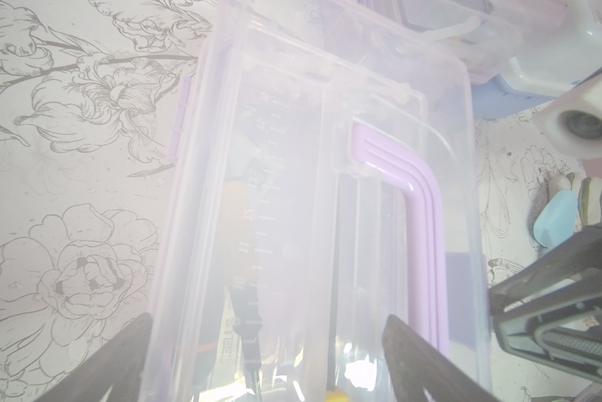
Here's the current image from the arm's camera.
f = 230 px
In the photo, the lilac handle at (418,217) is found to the right of the gripper.
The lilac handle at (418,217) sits 9.8 cm from the camera.
